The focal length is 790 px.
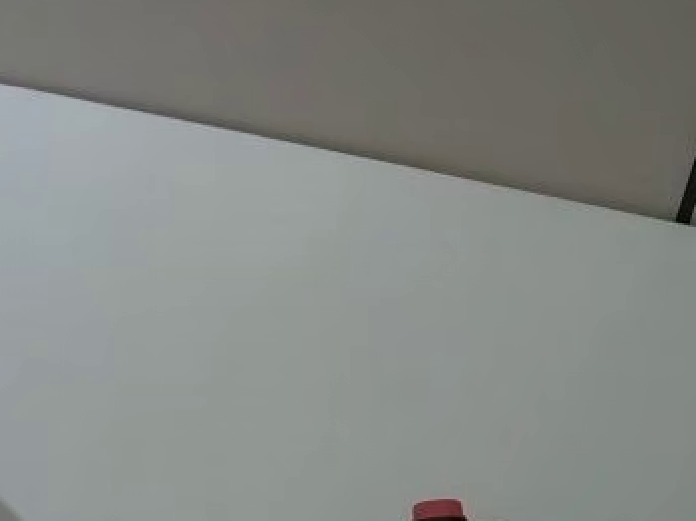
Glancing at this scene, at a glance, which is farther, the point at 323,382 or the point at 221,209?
the point at 221,209

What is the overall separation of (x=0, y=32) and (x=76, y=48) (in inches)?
1.40

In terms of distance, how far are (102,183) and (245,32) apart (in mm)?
77

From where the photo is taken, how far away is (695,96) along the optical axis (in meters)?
0.233

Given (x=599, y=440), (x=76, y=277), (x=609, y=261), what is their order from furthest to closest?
(x=76, y=277) → (x=609, y=261) → (x=599, y=440)

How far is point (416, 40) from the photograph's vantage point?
0.856ft

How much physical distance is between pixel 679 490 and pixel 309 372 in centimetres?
11.1

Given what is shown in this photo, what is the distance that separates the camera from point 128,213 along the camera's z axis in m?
0.290

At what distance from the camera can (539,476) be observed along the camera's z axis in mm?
210

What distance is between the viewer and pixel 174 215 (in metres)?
0.286

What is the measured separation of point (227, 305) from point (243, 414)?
41mm

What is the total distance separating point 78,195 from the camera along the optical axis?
0.984ft

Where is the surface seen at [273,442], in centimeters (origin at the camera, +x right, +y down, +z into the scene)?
(-2.1, 5.2, 22.4)

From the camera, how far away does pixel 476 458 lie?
0.214 meters

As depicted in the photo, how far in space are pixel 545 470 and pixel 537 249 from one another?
75mm

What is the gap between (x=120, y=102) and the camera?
342 millimetres

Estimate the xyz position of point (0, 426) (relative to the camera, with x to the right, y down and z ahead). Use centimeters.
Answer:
(-10.2, 5.0, 23.8)

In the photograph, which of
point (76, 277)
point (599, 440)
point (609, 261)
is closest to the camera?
point (599, 440)

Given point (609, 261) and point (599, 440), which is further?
point (609, 261)

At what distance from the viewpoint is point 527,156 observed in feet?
0.902

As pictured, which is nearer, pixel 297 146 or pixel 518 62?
pixel 518 62

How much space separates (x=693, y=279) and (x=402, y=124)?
0.379 ft

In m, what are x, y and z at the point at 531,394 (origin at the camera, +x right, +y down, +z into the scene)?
(0.054, 0.039, 0.224)
